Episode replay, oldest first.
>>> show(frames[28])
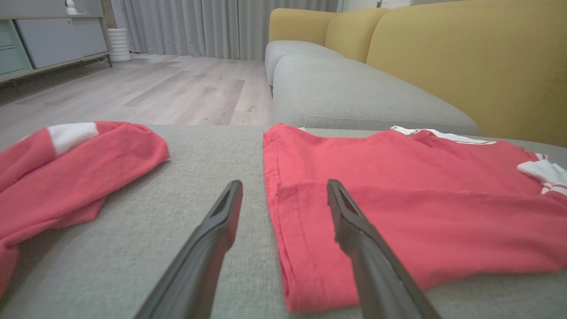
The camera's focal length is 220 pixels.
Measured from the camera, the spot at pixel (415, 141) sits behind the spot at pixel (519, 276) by 14 cm.
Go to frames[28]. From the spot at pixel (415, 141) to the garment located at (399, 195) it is 13 cm.
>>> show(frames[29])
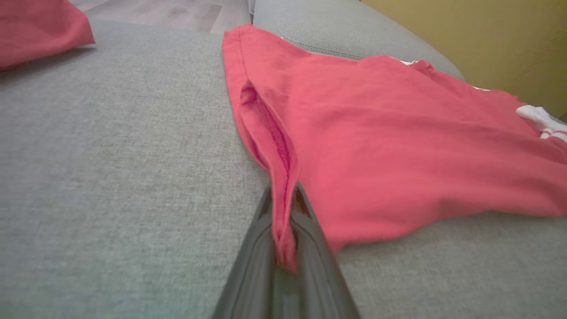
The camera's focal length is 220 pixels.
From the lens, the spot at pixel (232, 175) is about 11 cm away.
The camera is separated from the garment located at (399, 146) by 14 cm.
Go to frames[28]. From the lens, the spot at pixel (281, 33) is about 242 cm away.
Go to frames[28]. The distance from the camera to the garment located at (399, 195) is 20 cm.
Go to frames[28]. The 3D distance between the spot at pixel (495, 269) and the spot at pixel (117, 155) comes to 31 cm.
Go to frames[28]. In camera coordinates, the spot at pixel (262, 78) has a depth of 227 cm.
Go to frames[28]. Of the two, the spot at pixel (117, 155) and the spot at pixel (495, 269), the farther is the spot at pixel (117, 155).
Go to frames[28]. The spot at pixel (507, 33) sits 57 cm from the camera.
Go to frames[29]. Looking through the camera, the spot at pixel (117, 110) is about 12 cm away.
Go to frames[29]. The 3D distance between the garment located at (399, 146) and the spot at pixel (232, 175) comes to 10 cm.
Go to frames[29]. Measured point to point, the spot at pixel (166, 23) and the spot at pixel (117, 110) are 156 cm apart.
